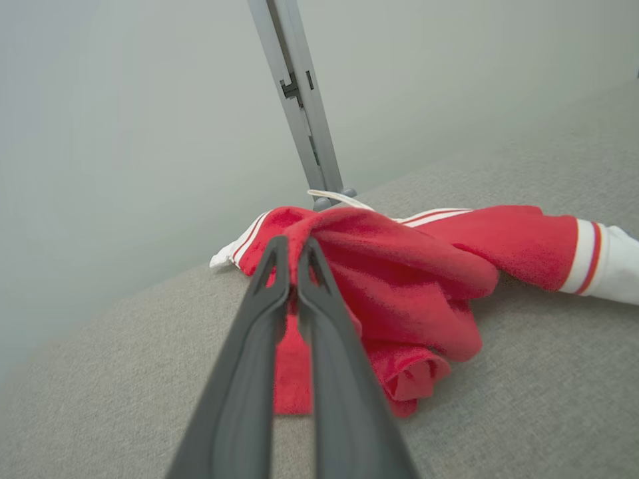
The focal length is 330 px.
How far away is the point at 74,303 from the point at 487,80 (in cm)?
101.7

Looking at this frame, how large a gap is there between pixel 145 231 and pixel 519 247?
619 millimetres

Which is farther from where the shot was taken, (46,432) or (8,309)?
(8,309)

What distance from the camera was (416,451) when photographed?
0.176m

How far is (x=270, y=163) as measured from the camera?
2.128ft

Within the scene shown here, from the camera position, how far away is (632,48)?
859 millimetres

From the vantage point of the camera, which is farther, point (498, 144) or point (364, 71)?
point (364, 71)

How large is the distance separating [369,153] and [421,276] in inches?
23.44

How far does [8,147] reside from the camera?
0.473m

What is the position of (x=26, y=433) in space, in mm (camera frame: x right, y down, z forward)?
(-251, 169, 247)

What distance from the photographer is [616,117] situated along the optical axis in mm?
413

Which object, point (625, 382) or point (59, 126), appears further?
point (59, 126)

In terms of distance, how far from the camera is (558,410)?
176 mm

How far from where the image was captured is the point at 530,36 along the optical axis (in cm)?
73.8

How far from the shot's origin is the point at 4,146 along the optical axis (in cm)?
47.0

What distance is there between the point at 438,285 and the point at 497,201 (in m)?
0.197

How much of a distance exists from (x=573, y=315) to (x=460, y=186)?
0.619 ft

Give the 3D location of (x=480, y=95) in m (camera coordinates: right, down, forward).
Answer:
(0.362, -0.325, 0.755)

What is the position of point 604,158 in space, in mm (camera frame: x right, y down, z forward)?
(282, -80, 340)

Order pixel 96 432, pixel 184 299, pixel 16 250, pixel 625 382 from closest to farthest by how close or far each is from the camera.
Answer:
pixel 625 382 → pixel 96 432 → pixel 184 299 → pixel 16 250

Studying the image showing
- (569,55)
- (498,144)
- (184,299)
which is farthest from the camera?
(569,55)

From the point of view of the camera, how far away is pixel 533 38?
29.20 inches

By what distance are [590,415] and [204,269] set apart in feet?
1.143
